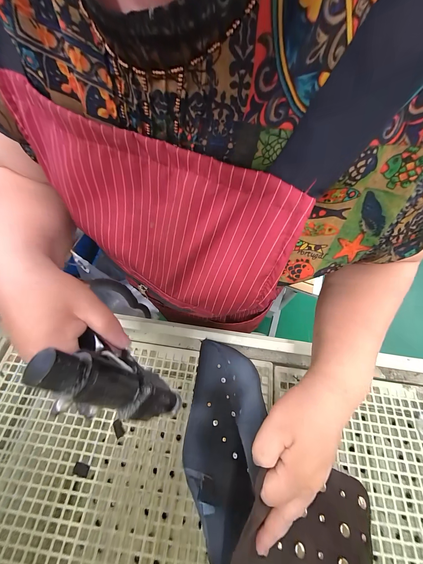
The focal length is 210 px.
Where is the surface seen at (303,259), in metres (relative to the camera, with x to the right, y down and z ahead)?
(0.074, -0.018, 0.164)

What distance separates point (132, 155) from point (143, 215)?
4.7cm

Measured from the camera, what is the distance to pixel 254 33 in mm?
97

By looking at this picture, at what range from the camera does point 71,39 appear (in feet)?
0.385

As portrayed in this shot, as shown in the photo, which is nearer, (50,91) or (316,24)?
(316,24)

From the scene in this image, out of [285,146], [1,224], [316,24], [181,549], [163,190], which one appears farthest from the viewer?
[181,549]

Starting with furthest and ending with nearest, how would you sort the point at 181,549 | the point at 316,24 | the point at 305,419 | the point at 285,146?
the point at 181,549 → the point at 305,419 → the point at 285,146 → the point at 316,24

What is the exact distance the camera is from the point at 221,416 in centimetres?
30.6

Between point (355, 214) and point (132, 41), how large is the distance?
6.37 inches

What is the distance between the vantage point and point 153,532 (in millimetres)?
323

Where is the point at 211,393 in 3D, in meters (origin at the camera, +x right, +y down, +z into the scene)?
(0.000, 0.174, 0.320)

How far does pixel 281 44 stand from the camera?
0.311ft

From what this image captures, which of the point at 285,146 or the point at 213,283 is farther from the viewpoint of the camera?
the point at 213,283

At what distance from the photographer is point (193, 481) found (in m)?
0.270

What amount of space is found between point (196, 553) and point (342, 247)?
1.579 ft

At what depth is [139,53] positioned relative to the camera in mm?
103

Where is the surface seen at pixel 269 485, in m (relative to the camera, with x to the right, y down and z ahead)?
(0.051, 0.179, 0.180)

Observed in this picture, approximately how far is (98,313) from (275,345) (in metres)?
0.259

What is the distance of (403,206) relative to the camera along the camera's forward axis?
0.419ft

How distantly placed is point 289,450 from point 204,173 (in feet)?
0.758

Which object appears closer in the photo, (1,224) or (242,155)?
(242,155)

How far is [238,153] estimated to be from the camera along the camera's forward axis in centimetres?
13.0

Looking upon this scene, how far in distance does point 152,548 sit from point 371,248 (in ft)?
1.673
